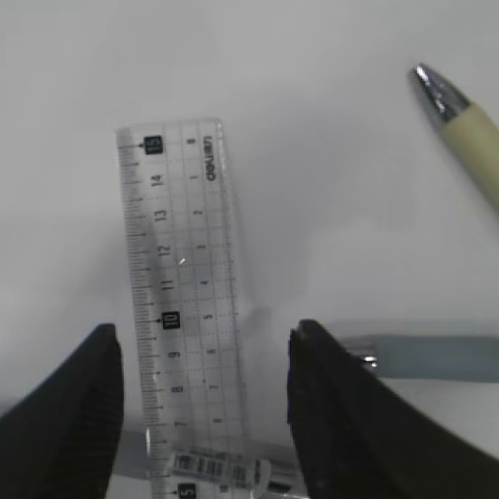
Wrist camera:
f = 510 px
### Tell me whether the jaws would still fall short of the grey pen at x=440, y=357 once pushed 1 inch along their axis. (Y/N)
N

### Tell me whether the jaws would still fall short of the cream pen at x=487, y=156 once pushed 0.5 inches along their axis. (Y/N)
Y

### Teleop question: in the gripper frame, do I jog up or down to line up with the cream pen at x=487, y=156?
up

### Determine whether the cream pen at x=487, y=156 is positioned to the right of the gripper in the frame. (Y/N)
Y

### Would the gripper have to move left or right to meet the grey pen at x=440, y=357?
right

